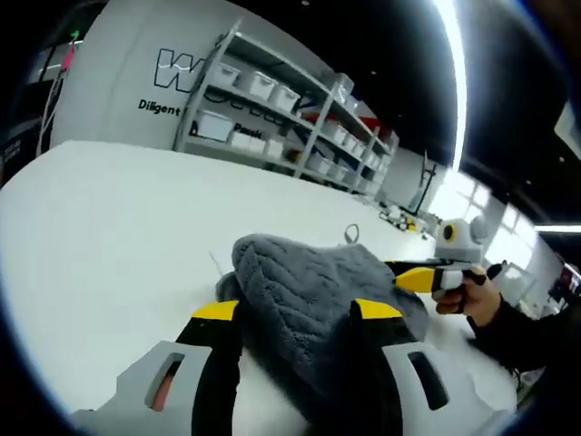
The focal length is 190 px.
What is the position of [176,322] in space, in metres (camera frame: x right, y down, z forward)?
(-0.093, 0.082, 0.115)

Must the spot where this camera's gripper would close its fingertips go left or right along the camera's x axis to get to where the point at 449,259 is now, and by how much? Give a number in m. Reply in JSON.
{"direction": "right", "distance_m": 0.232}

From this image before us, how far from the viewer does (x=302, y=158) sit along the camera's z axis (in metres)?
2.472

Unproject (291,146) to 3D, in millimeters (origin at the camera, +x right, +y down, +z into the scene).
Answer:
(-36, -1139, 2952)

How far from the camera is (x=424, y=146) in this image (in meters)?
4.446

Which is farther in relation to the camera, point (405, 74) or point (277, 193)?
point (405, 74)

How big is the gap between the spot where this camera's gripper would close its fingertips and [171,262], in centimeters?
13.8

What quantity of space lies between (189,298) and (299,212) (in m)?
0.370

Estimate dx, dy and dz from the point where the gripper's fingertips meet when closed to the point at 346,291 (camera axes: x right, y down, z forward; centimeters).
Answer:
(4.9, 1.4, 3.3)

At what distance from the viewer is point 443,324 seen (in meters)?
0.203

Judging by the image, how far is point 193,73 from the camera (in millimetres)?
1523

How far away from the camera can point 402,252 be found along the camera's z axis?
1.556 ft

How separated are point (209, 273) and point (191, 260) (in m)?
0.029

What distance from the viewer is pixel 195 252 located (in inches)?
8.10

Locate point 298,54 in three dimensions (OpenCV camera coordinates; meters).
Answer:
(0.064, -2.523, 2.178)

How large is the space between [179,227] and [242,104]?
7.992 feet

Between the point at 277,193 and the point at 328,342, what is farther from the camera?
the point at 277,193

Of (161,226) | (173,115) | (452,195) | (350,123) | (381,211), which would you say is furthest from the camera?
(452,195)

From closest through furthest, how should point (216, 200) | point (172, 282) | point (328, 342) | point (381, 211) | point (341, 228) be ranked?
point (328, 342) → point (172, 282) → point (216, 200) → point (341, 228) → point (381, 211)

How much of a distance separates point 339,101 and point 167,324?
2964mm

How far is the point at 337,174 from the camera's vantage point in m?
3.289

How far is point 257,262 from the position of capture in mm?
125

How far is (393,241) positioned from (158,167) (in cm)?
75.1

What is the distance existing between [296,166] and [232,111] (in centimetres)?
112.0

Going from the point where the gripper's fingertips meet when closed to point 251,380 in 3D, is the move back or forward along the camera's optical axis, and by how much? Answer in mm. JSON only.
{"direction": "back", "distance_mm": 30}

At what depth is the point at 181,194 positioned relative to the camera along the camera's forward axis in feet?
1.111

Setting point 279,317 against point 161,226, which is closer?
point 279,317
